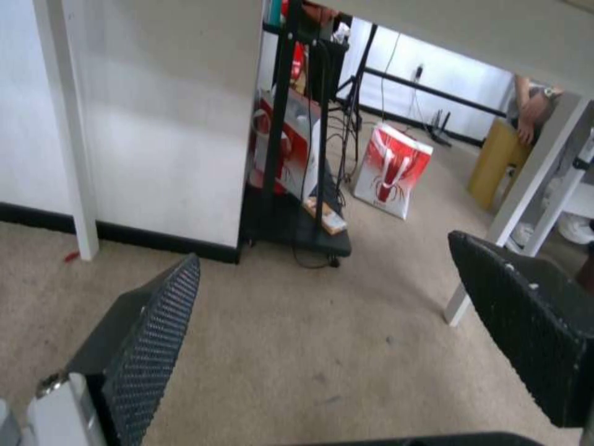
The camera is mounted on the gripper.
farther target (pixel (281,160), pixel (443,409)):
pixel (281,160)
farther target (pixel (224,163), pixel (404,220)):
pixel (404,220)
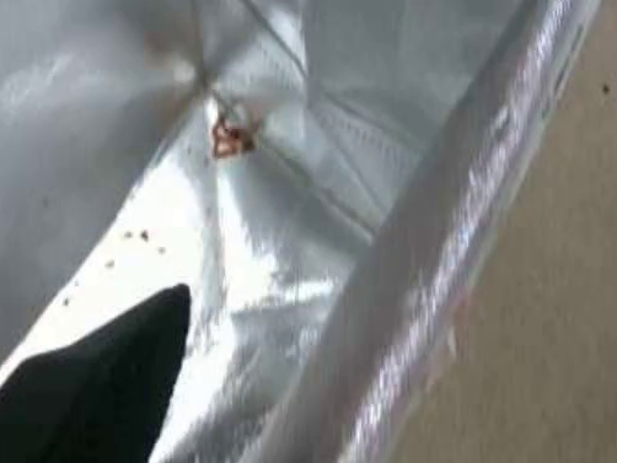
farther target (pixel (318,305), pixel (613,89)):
pixel (613,89)
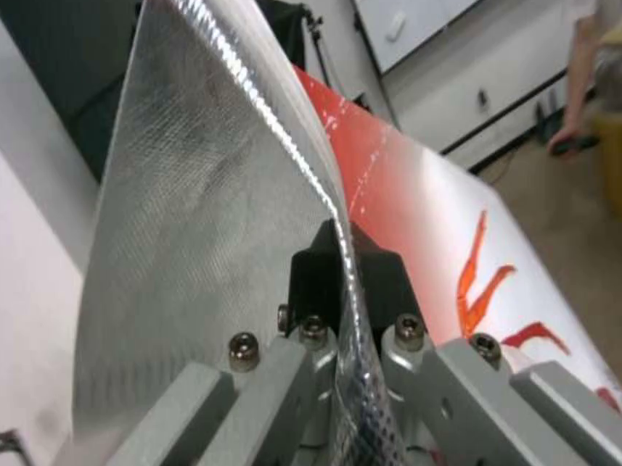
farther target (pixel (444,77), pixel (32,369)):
pixel (444,77)
